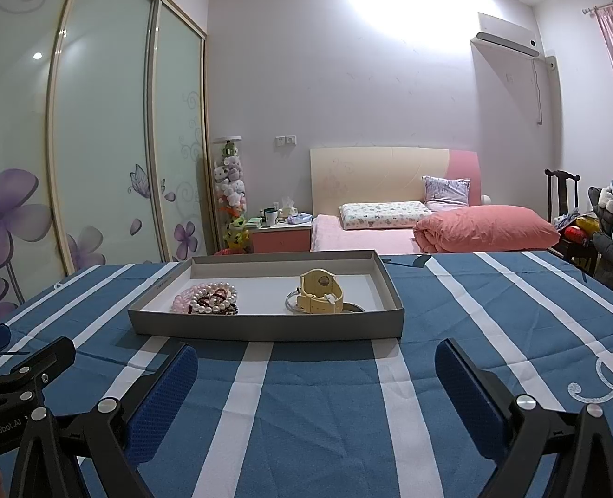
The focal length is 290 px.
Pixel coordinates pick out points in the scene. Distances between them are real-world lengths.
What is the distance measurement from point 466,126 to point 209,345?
2.644 metres

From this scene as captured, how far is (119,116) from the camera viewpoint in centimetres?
114.7

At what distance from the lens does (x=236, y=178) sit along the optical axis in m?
2.169

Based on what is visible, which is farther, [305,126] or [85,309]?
[305,126]

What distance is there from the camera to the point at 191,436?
172 millimetres

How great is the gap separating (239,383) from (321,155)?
2.175 meters

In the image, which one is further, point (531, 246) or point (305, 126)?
point (305, 126)

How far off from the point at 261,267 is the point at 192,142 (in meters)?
1.946

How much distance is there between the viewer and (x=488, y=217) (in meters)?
1.163

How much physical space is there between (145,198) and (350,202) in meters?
1.529

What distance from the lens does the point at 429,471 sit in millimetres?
129

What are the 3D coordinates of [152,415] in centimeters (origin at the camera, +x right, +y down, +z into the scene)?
(-4.7, 4.9, 6.7)

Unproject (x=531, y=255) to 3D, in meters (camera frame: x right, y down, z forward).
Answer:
(0.486, 0.008, 0.483)

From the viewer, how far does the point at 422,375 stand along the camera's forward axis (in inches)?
8.76

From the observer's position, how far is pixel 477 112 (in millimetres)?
2045

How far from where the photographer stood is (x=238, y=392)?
0.724 feet

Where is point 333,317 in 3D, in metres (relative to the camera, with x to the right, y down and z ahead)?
(0.026, 0.067, 0.275)

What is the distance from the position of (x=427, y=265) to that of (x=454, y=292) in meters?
0.116

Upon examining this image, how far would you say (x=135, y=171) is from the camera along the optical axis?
134.7 cm

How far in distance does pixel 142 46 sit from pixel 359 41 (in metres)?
1.723

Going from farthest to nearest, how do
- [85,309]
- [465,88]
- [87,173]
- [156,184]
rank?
[465,88]
[156,184]
[87,173]
[85,309]

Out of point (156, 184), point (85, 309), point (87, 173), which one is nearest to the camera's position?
point (85, 309)

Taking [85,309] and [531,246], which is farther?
[531,246]
